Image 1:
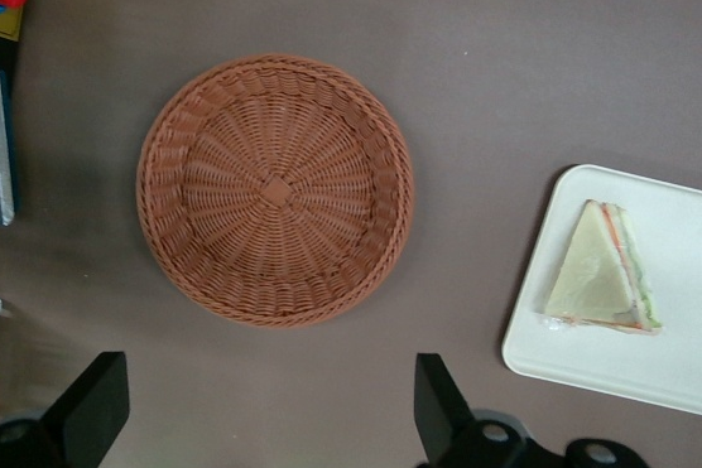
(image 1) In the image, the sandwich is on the right.
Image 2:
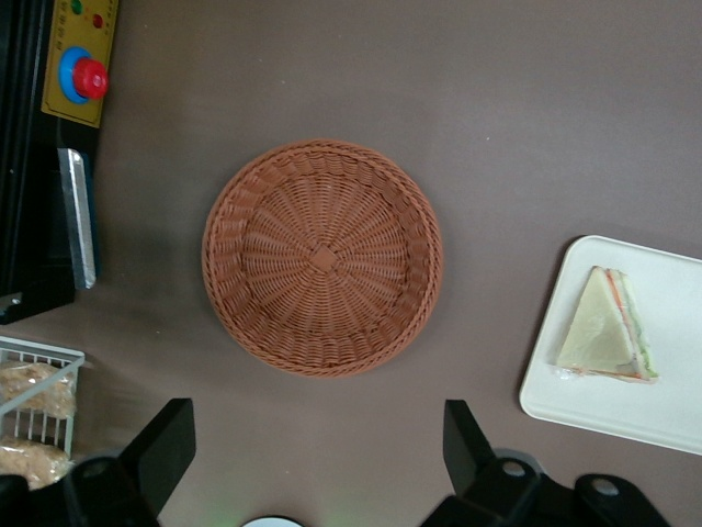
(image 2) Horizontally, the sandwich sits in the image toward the right.
